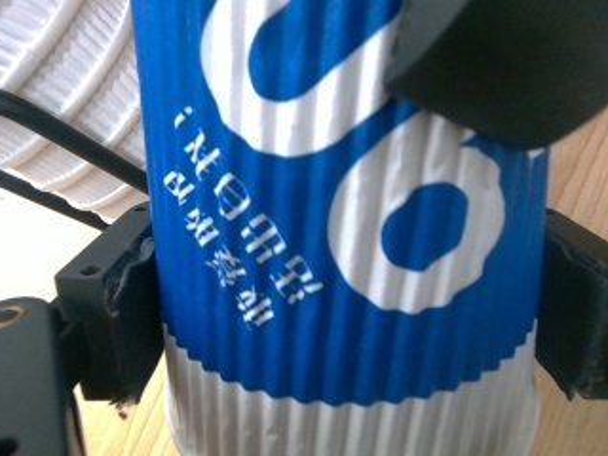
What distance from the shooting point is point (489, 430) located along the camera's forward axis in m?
0.060

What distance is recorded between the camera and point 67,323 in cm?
6.5

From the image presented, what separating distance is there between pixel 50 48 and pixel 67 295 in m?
0.084

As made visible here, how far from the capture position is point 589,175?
0.133 metres

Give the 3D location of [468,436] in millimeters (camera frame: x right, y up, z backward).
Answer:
(24, -30, -58)

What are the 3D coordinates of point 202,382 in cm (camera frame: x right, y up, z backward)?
(-1.5, -2.3, -6.3)

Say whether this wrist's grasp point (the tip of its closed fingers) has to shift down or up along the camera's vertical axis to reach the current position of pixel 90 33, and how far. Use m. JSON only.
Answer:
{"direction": "up", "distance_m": 0.052}

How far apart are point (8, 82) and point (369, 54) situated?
0.364 ft

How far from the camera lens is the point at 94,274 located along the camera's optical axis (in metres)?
0.064

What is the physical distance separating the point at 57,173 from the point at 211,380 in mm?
110

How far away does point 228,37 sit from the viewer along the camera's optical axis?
4.6cm

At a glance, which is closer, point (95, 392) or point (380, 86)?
point (380, 86)

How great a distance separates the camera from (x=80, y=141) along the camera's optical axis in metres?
0.120

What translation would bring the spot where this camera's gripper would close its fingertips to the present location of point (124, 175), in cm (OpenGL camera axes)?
(-6.4, 1.2, -2.4)

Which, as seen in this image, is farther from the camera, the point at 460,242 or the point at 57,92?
the point at 57,92

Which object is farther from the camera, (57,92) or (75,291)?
(57,92)

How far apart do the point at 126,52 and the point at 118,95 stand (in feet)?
0.045

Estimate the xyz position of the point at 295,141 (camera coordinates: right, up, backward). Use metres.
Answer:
(-0.001, 0.010, -0.047)

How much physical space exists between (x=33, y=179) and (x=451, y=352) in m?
0.149

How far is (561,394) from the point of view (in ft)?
0.370

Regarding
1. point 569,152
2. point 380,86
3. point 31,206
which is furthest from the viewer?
point 31,206

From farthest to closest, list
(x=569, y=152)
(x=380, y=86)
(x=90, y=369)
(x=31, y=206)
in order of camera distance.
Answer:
(x=31, y=206), (x=569, y=152), (x=90, y=369), (x=380, y=86)

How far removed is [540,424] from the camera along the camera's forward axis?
0.113m

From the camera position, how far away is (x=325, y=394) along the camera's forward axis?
5.5cm

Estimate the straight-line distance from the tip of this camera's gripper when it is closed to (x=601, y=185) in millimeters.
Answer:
93

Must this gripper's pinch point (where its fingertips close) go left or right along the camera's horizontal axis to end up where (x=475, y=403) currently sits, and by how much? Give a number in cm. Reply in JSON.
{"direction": "right", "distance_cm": 1.7}

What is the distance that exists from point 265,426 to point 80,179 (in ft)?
0.384
